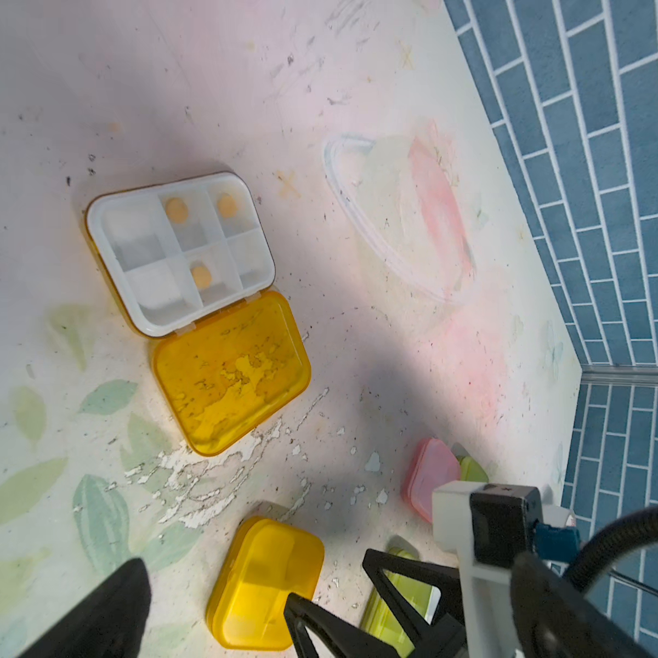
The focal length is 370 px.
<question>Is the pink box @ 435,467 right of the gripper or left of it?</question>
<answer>right</answer>
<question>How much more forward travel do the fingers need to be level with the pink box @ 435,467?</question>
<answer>226 mm</answer>
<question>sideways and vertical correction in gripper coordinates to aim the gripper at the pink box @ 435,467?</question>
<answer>109 mm right / 182 mm down</answer>
